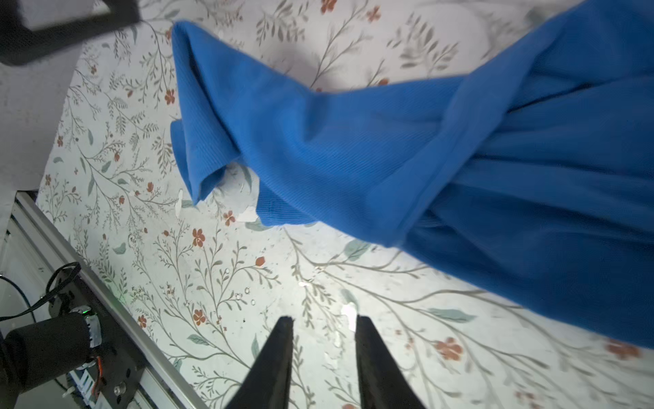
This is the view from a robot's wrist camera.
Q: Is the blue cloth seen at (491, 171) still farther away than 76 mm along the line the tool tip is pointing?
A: no
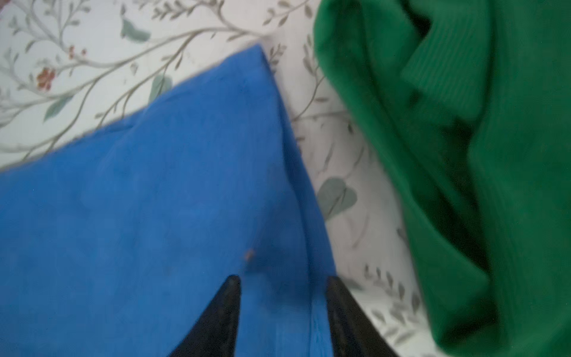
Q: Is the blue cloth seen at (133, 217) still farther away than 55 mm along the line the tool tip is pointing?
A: no
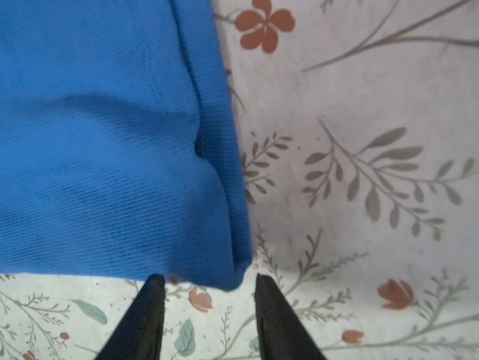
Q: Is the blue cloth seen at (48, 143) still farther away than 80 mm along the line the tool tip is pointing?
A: no
